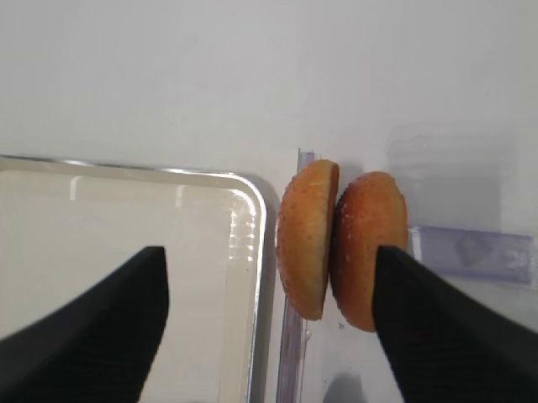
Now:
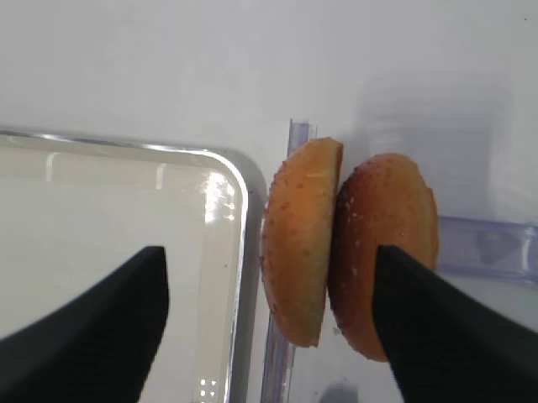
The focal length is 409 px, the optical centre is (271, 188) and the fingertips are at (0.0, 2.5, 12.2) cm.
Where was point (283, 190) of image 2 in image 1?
[292, 195]
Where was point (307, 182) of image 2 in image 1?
[309, 189]
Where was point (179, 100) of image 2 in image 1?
[208, 135]
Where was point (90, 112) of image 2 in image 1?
[133, 144]
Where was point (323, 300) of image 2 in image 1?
[323, 279]
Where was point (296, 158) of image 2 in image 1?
[301, 173]
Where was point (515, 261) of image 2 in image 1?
[490, 264]
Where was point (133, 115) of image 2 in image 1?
[168, 147]
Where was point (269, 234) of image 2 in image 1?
[282, 227]
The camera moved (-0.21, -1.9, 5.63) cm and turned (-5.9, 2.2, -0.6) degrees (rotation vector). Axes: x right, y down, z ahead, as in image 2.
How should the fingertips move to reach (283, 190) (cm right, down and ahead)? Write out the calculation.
Same point in image 1: (292, 195)
Lens distortion: small
Without the rotation = (292, 195) rotated by (5.9, -2.2, 0.6) degrees = (276, 153)
Shift in y = 153 − 190 = -37 px
Pixels from centre = 153 − 188 = -35 px
Depth = (focal length × move down − pixels from centre × move ahead) / shift = (409 × (-1.9) − (-35) × 5.63) / (-37) = (-777.1 − (-197.05)) / (-37) = -580.05 / (-37) = 15.7 cm
Right of the camera = (x − centre x) × depth / focal length = (283 − 271) × 15.7 / 409 = 0.5 cm
Down from the camera = (y − centre y) × depth / focal length = (190 − 188) × 15.7 / 409 = 0.1 cm
Offset = (right, down, depth) − fingertips = (0.5, 0.1, 15.7) − (0.0, 2.5, 12.2) = (0.5, -2.4, 3.5) cm
If I closed now, would that point be between the fingertips? no
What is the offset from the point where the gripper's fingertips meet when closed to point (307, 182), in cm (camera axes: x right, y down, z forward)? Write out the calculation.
Same point in image 1: (309, 189)
Lens distortion: small
Without the rotation = (309, 189) rotated by (5.9, -2.2, 0.6) degrees = (294, 147)
Shift in y = 147 − 182 = -35 px
Pixels from centre = 147 − 188 = -41 px
Depth = (focal length × move down − pixels from centre × move ahead) / shift = (409 × (-1.9) − (-41) × 5.63) / (-35) = (-777.1 − (-230.83)) / (-35) = -546.27 / (-35) = 15.6 cm
Right of the camera = (x − centre x) × depth / focal length = (307 − 271) × 15.6 / 409 = 1.4 cm
Down from the camera = (y − centre y) × depth / focal length = (182 − 188) × 15.6 / 409 = -0.2 cm
Offset = (right, down, depth) − fingertips = (1.4, -0.2, 15.6) − (0.0, 2.5, 12.2) = (1.4, -2.7, 3.4) cm
If I closed now, would that point be between the fingertips? no
